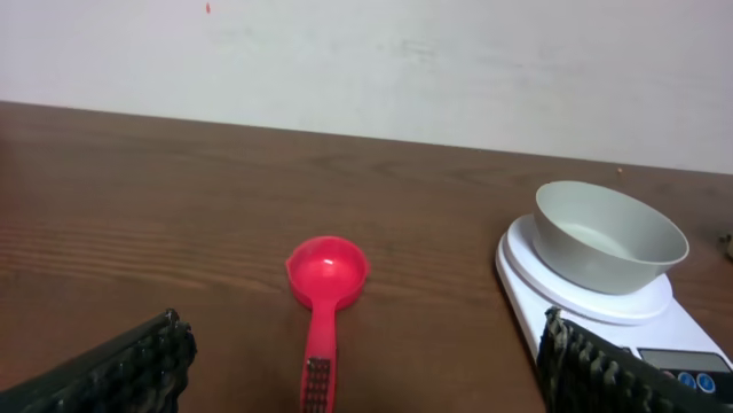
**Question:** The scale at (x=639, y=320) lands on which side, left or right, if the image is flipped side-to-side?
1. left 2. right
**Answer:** 1. left

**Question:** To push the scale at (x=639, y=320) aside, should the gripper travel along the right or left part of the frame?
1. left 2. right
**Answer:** 2. right

